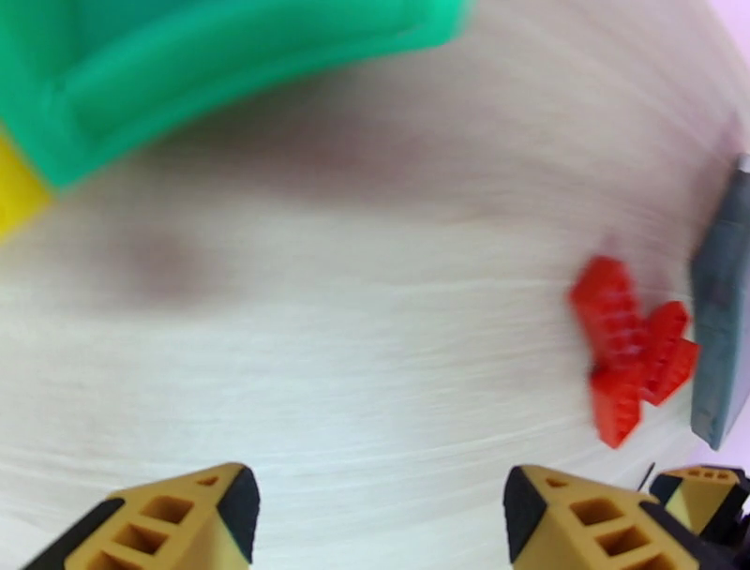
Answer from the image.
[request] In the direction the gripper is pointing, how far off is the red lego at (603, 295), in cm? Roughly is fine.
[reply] It's 9 cm.
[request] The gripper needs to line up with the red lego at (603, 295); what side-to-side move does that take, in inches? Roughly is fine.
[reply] It's 4 in right.
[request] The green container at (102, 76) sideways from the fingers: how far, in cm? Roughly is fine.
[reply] For the green container at (102, 76): 6 cm left.
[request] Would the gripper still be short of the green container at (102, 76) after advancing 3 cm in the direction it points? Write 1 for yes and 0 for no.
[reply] 0
